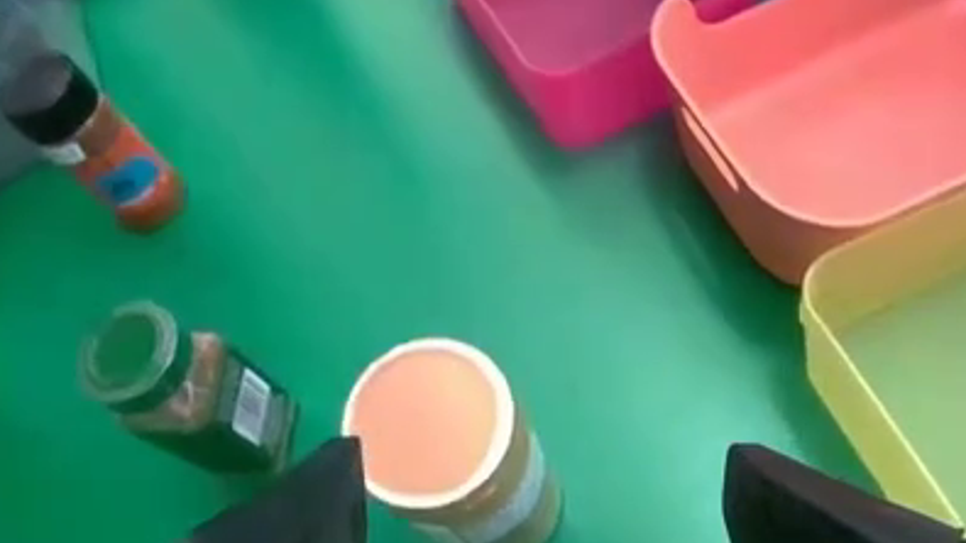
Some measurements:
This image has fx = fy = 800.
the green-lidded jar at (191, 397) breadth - 5.0 cm
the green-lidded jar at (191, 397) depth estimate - 31.7 cm
